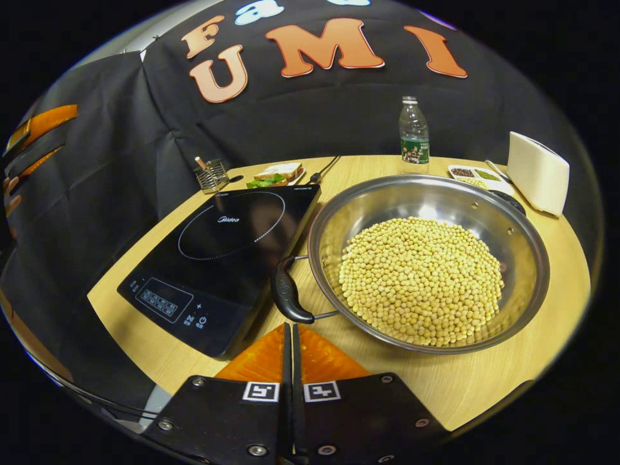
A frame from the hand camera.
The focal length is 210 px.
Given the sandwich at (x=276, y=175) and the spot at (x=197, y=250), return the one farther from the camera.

sandwich at (x=276, y=175)

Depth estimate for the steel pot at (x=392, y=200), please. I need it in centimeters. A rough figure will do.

29

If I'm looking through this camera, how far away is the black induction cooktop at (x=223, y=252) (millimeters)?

262

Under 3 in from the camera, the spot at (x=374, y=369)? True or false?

false

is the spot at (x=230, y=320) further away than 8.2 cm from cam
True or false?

true

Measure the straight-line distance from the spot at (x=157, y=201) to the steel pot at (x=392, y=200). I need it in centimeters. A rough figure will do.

103

